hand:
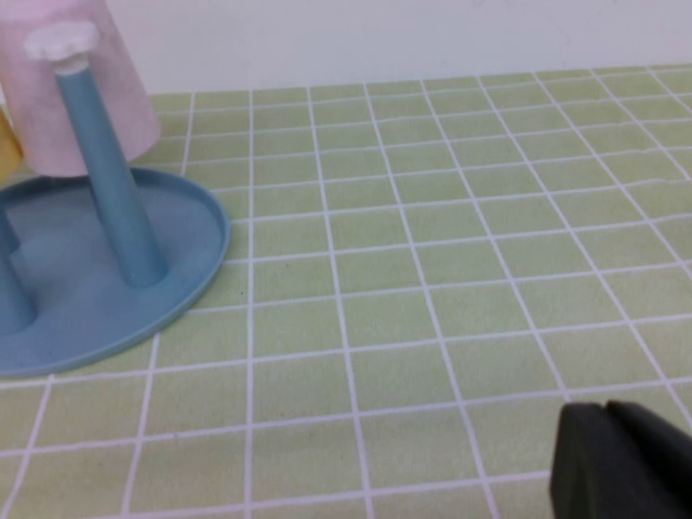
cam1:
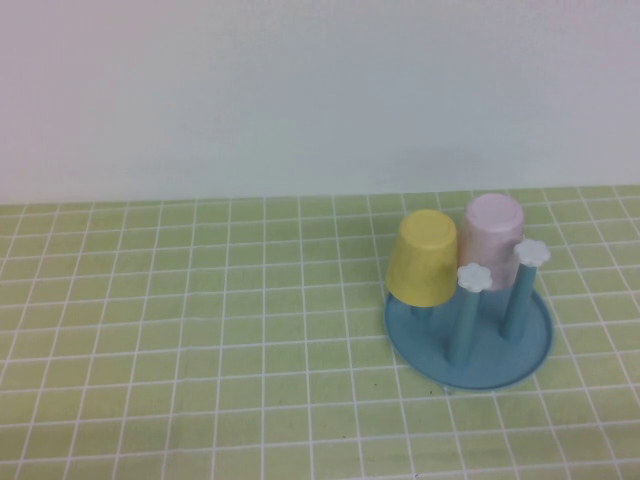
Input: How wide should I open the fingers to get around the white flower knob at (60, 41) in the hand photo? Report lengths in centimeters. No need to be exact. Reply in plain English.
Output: I'd put it at 3 centimetres.
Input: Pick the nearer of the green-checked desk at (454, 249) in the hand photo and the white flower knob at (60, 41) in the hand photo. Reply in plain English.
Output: Should be the white flower knob.
